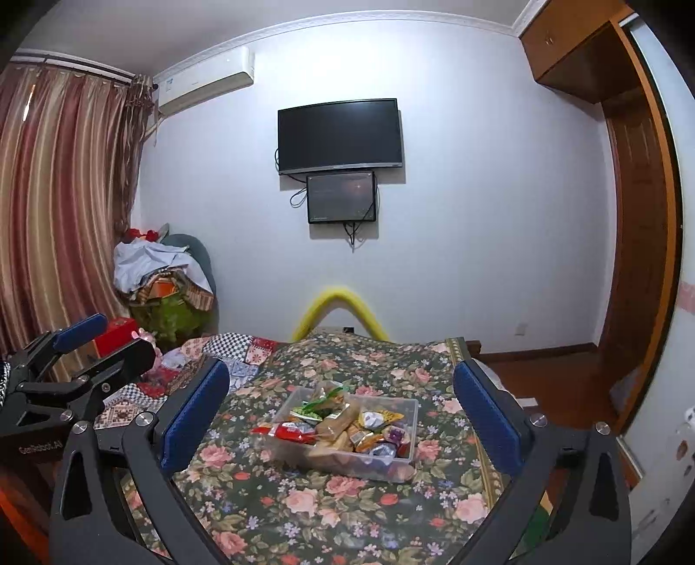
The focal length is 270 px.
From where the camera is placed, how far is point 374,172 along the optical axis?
139.9 centimetres

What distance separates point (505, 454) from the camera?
0.218ft

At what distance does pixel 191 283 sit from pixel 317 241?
85.3 centimetres

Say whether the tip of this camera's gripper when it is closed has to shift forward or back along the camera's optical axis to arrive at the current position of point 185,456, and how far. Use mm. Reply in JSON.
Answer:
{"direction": "back", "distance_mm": 60}

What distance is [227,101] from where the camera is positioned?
4.774 ft

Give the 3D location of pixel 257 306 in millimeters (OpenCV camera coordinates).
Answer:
(-561, 119, 1785)

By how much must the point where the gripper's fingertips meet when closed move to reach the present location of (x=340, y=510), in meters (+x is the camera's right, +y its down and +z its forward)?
(0.000, 0.295, 0.173)

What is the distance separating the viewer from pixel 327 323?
5.677ft

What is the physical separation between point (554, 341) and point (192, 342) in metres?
2.39

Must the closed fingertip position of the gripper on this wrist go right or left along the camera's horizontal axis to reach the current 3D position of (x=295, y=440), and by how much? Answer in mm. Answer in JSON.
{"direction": "left", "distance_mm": 71}

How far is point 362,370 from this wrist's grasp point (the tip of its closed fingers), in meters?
0.63

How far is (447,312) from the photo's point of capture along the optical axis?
62.74 inches

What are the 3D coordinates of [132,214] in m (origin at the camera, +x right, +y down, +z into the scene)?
(-1.733, -0.621, 1.689)

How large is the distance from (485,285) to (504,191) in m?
0.61

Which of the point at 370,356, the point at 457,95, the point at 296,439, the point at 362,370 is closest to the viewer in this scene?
the point at 296,439

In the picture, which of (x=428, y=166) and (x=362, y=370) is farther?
(x=428, y=166)

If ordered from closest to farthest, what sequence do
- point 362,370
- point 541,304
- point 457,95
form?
point 362,370 < point 457,95 < point 541,304

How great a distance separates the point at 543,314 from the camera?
1.49 meters

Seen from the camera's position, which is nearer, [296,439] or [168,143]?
[296,439]

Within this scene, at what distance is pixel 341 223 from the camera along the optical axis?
5.127 ft

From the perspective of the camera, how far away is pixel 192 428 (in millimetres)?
77

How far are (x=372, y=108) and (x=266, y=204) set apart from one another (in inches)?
34.68

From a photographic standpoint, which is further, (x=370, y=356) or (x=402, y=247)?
(x=402, y=247)

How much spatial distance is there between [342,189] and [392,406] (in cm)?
123.5

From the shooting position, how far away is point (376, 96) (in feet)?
4.33

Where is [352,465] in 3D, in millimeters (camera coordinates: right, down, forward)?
(20, 281, 362)

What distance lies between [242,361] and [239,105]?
1652mm
